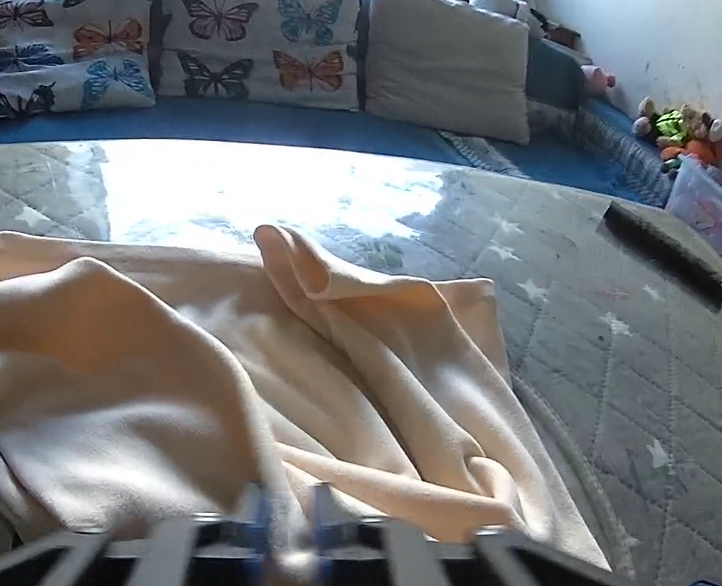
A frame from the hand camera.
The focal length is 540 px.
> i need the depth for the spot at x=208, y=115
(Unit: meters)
1.34 meters
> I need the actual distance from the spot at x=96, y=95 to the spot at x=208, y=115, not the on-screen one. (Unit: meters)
0.31 meters
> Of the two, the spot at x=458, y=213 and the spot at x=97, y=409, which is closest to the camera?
The spot at x=97, y=409
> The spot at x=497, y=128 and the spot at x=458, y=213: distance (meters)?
1.45 meters
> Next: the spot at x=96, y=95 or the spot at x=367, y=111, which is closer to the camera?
The spot at x=96, y=95
